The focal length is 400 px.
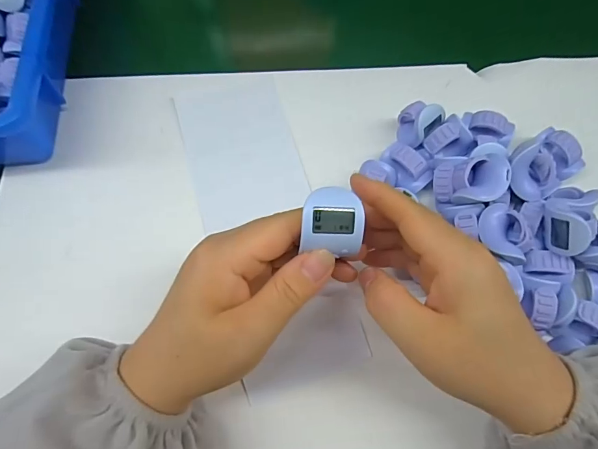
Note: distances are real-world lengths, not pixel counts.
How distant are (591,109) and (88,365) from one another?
0.492 m

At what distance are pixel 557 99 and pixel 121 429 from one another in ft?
1.616

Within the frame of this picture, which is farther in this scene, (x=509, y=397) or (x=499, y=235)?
(x=499, y=235)

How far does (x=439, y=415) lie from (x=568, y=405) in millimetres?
98

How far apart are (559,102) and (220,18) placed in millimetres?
1254

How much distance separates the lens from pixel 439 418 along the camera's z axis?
256 mm

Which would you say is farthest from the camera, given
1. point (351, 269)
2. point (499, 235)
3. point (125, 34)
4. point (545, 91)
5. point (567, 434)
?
point (125, 34)

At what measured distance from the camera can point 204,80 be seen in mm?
349

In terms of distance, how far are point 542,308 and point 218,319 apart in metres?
0.204

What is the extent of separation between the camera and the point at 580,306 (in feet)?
0.800

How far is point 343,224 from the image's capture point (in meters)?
0.197

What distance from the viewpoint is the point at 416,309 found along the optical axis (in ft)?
0.620

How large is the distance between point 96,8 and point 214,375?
136.0 cm

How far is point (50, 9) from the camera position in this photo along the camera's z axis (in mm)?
339

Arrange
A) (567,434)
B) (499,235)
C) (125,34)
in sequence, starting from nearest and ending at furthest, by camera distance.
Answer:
(567,434) < (499,235) < (125,34)

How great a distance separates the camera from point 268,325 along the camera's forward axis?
188 mm

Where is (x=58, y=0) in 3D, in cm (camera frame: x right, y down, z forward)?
(-20.1, -18.8, 35.4)

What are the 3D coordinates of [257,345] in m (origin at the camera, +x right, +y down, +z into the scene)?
(-0.018, 0.056, 0.185)

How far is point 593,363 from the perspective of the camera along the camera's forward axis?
202 millimetres

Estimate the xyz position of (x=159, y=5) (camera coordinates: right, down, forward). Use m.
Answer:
(-0.434, -0.689, 1.303)

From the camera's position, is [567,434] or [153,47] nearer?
[567,434]

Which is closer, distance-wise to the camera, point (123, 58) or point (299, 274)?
point (299, 274)

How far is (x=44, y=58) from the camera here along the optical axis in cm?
32.1
